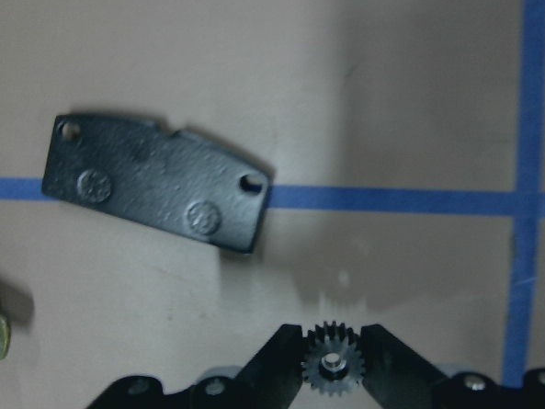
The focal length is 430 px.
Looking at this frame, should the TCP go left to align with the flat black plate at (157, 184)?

yep

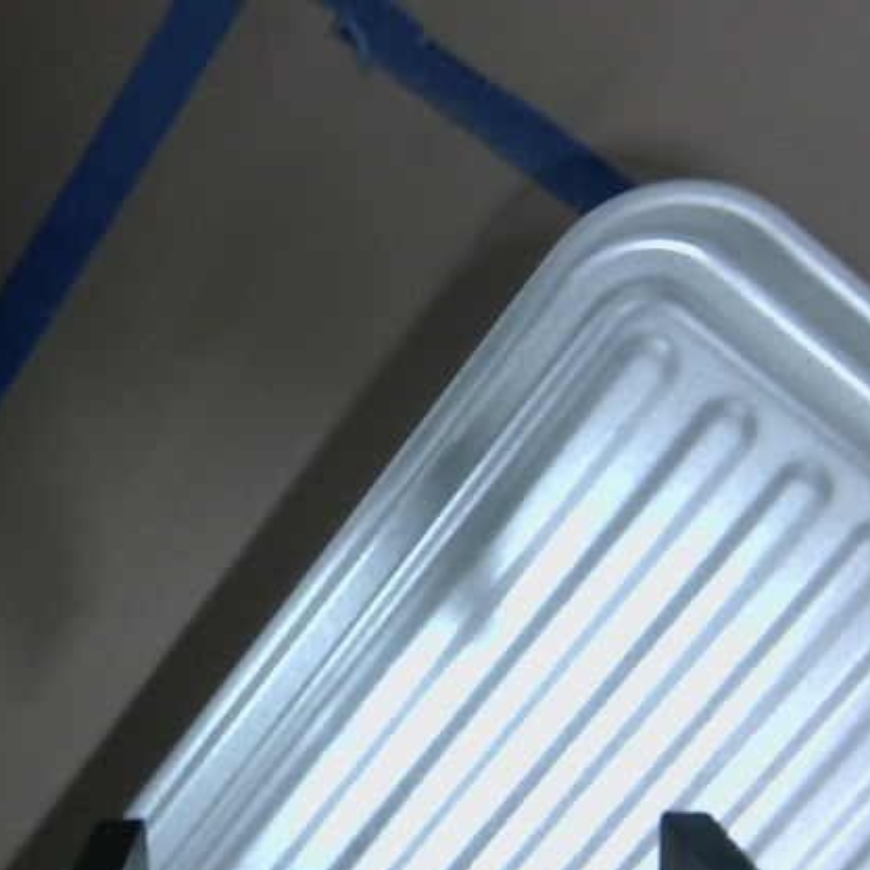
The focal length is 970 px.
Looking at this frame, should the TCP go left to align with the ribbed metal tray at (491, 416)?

nope

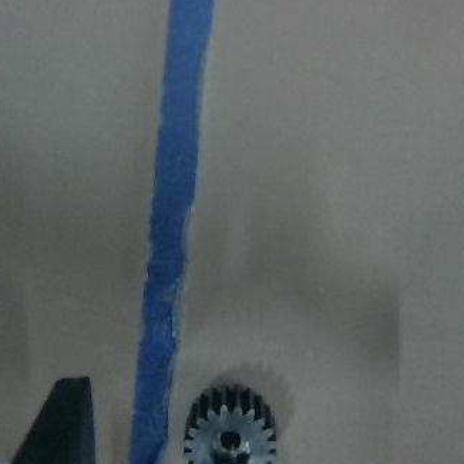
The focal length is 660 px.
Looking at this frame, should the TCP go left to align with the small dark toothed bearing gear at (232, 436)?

yep

